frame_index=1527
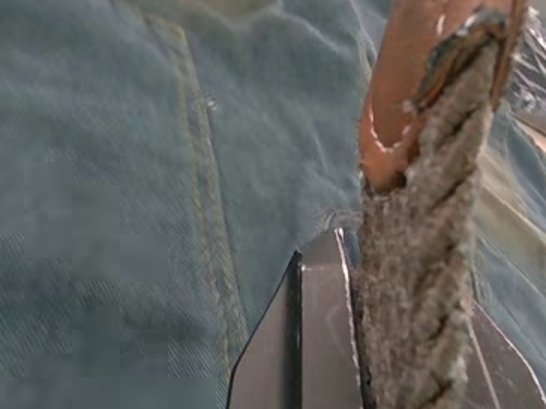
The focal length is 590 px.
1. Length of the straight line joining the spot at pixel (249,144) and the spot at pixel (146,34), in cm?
Taking depth into account, the spot at pixel (249,144) and the spot at pixel (146,34) are 5.2 centimetres apart.
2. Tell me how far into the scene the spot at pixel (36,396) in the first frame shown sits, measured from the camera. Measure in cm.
The spot at pixel (36,396) in the first frame shown has a depth from the camera of 11.9 centimetres.
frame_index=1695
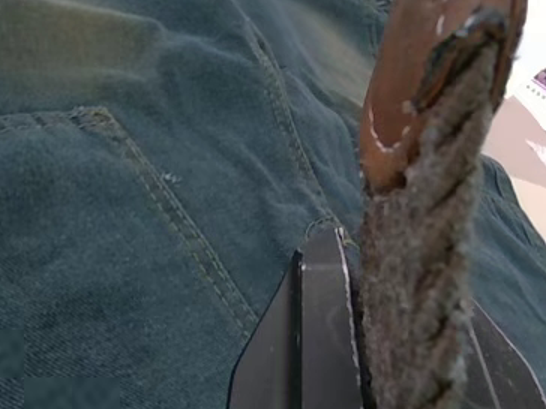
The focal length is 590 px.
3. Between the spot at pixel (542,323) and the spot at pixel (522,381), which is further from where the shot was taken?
Of the spot at pixel (522,381) and the spot at pixel (542,323), the camera is farther from the spot at pixel (542,323).
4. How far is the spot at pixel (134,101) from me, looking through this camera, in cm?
The spot at pixel (134,101) lies at roughly 23.7 centimetres from the camera.
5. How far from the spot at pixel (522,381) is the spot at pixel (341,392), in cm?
As the crow flies, the spot at pixel (341,392) to the spot at pixel (522,381) is 2.2 centimetres.
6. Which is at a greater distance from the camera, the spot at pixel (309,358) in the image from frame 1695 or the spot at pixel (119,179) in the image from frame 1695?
In terms of distance to the camera, between the spot at pixel (309,358) in the image from frame 1695 and the spot at pixel (119,179) in the image from frame 1695 the larger belongs to the spot at pixel (119,179) in the image from frame 1695.
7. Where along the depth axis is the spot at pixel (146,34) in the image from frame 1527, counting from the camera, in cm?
The camera sees the spot at pixel (146,34) in the image from frame 1527 at a depth of 20.9 centimetres.
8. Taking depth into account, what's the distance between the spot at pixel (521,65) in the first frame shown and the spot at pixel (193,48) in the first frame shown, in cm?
The vector from the spot at pixel (521,65) in the first frame shown to the spot at pixel (193,48) in the first frame shown has a length of 42.4 centimetres.
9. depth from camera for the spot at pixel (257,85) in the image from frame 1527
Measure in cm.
The distance between the lens and the spot at pixel (257,85) in the image from frame 1527 is 23.9 centimetres.
